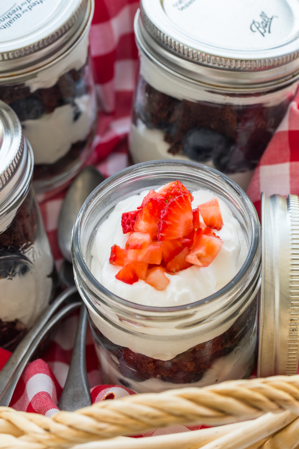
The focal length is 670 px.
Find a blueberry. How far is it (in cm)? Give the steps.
Position in the image: (203, 144)
Edges: (183, 144), (227, 143)
Span in the image = √((227 − 183)² + (144 − 143)²) = 44 px
True span ≈ 2.3 cm
Distance from the camera = focal length × true span ÷ span in the image = 670 × 2.3 ÷ 44 = 35.0 cm
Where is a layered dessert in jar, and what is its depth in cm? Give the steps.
Position in the image: (170, 288)
Edges: (155, 161), (180, 385)
Span in the image = √((180 − 155)² + (385 − 161)²) = 225 px
True span ≈ 9.5 cm
Distance from the camera = focal length × true span ÷ span in the image = 670 × 9.5 ÷ 225 = 28.3 cm
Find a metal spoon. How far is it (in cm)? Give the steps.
Position in the image: (65, 229)
Edges: (76, 408), (83, 169)
Span in the image = √((83 − 76)² + (408 − 169)²) = 239 px
True span ≈ 14.2 cm
Distance from the camera = focal length × true span ÷ span in the image = 670 × 14.2 ÷ 239 = 39.8 cm
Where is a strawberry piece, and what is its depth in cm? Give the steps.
Position in the image: (176, 219)
Edges: (166, 239), (188, 194)
Span in the image = √((188 − 166)² + (239 − 194)²) = 50 px
True span ≈ 2.1 cm
Distance from the camera = focal length × true span ÷ span in the image = 670 × 2.1 ÷ 50 = 28.1 cm
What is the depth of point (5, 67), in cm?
32.2
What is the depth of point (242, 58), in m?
0.320
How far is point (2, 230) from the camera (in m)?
0.307
